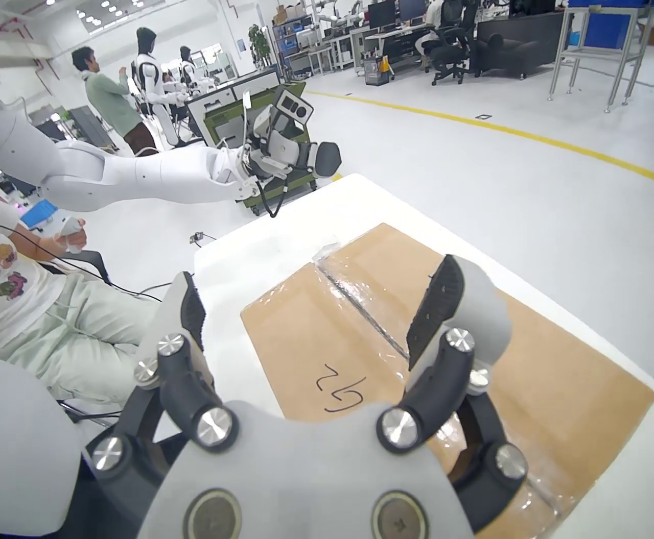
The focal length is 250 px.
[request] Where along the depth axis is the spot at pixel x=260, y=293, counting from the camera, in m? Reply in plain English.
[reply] In this image, the depth of the spot at pixel x=260, y=293 is roughly 0.57 m.
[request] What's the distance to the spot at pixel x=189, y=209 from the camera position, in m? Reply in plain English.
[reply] The camera sees the spot at pixel x=189, y=209 at a depth of 2.47 m.
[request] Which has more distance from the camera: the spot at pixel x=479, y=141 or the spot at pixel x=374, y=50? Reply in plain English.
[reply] Checking the spot at pixel x=374, y=50 against the spot at pixel x=479, y=141, the farther from the camera turns out to be the spot at pixel x=374, y=50.
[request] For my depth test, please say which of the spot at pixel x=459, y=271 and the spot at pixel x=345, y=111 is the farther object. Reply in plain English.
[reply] From the camera's viewpoint, the farther of the spot at pixel x=459, y=271 and the spot at pixel x=345, y=111 is the spot at pixel x=345, y=111.
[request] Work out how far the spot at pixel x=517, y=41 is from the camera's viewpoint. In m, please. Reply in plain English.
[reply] The spot at pixel x=517, y=41 appears at a camera distance of 2.46 m.
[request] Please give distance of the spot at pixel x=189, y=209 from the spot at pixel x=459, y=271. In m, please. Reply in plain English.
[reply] As the crow flies, the spot at pixel x=189, y=209 to the spot at pixel x=459, y=271 is 2.79 m.
